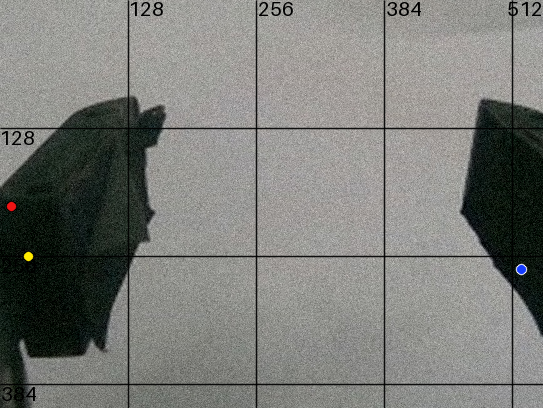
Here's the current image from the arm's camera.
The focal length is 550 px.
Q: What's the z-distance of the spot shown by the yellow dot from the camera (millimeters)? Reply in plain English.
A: The picture puts the spot shown by the yellow dot at a depth of 77 millimeters.
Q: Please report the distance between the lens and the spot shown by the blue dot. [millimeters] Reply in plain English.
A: The depth at the spot shown by the blue dot is 93 millimeters.
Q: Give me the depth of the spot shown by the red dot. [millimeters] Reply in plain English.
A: Measured from the camera, the spot shown by the red dot is 74 millimeters away.
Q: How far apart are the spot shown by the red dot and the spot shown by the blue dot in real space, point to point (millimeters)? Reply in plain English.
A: The spot shown by the red dot and the spot shown by the blue dot are 81 millimeters apart.
